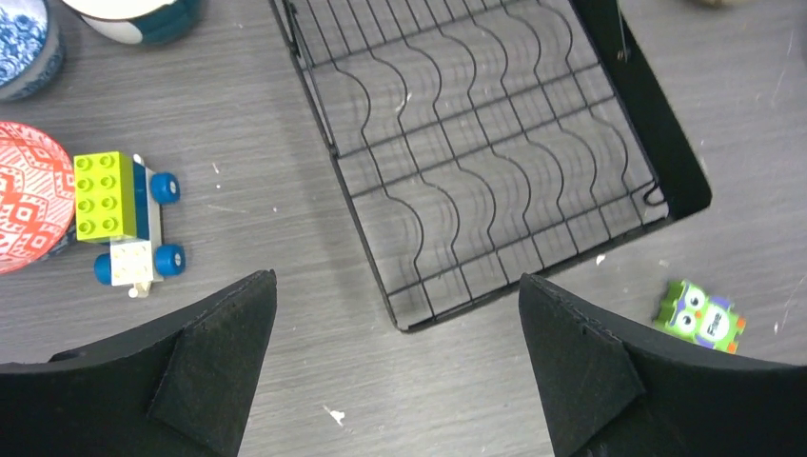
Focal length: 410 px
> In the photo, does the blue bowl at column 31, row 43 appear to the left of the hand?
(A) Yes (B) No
A
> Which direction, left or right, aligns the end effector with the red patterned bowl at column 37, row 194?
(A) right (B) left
B
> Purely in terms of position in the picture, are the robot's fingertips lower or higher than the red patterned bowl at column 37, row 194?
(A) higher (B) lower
B
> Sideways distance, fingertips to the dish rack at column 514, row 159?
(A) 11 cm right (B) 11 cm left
A
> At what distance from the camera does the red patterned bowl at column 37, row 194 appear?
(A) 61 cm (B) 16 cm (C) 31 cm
C
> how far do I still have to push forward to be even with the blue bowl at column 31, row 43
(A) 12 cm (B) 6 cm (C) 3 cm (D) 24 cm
D
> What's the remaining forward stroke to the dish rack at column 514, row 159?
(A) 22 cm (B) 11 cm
A
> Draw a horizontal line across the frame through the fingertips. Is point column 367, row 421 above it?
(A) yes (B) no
B
